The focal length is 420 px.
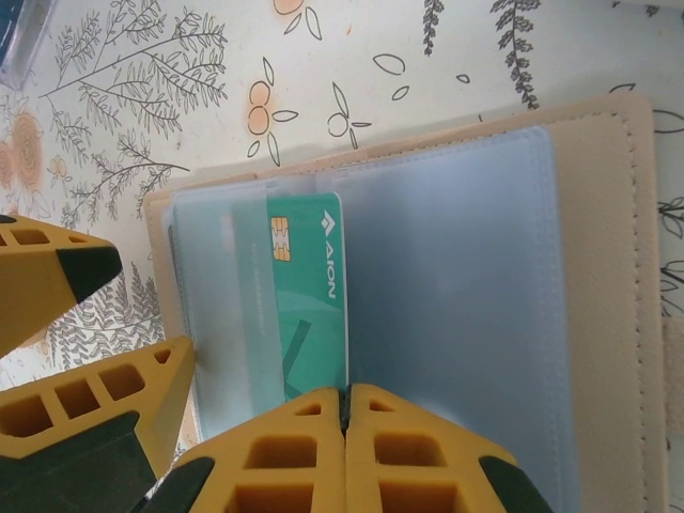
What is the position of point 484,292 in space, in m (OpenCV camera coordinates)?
(0.032, 0.008, 0.095)

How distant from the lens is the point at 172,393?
4.90 inches

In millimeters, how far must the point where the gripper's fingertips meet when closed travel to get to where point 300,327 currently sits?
21

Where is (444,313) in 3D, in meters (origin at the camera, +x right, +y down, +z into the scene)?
(0.024, 0.014, 0.101)

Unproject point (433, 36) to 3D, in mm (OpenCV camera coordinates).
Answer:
(21, -51, 98)

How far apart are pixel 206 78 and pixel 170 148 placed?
0.109 ft

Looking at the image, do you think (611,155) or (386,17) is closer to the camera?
(611,155)

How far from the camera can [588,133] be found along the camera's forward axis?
8.2 centimetres

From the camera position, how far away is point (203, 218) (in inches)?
5.03

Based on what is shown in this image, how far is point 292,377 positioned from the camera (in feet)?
0.350

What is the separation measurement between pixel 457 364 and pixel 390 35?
0.270 feet

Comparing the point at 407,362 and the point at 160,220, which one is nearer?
the point at 407,362

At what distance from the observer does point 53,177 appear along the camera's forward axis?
0.756 ft

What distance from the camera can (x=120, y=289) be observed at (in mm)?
202

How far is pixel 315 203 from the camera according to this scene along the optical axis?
91 mm

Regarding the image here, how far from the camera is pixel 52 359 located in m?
0.267

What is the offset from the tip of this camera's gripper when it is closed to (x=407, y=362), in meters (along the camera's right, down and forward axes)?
(0.016, -0.007, 0.015)

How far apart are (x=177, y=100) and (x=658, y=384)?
0.547 feet

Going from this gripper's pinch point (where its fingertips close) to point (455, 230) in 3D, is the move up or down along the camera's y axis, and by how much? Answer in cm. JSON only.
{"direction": "up", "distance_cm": 4.0}

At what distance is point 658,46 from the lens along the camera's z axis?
0.244ft

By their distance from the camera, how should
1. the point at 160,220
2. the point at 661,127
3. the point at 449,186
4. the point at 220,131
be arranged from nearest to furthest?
the point at 661,127 → the point at 449,186 → the point at 220,131 → the point at 160,220

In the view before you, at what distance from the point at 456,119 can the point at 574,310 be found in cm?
4.9

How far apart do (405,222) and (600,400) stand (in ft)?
0.186

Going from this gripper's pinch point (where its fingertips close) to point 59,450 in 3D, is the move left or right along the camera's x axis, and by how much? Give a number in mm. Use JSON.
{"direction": "left", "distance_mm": 65}

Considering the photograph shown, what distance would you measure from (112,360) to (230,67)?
0.099 metres

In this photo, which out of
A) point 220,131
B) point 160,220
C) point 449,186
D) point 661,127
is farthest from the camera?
point 160,220

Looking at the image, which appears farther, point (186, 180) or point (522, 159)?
point (186, 180)
